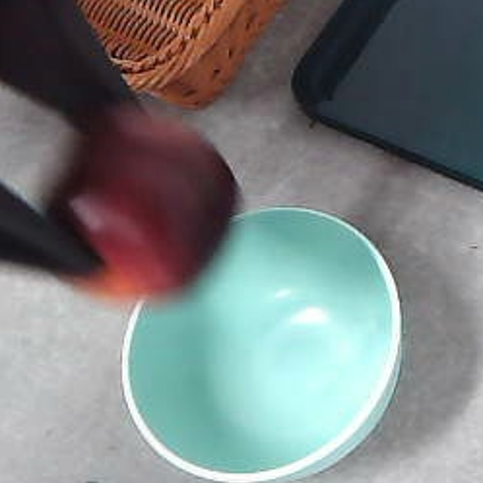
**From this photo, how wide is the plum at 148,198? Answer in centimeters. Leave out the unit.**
4.4

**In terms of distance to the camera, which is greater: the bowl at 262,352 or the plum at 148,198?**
bowl

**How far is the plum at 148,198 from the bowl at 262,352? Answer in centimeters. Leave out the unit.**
16.9

